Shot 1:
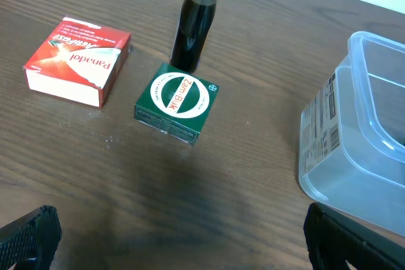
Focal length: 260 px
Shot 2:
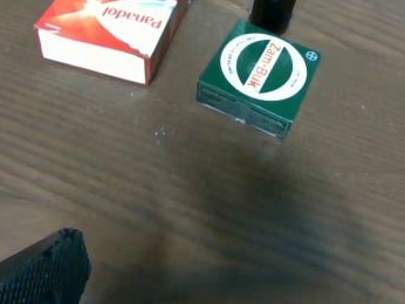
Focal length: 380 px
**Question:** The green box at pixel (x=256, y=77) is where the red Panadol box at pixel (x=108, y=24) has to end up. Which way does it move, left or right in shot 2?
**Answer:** right

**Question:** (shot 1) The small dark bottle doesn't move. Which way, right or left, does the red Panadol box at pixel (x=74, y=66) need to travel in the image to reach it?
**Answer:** right

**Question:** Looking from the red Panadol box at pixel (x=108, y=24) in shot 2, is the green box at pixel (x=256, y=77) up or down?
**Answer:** down

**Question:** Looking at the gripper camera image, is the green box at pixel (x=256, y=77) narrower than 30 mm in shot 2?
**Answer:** no

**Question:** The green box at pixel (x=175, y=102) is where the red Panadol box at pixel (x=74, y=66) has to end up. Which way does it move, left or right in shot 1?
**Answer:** right

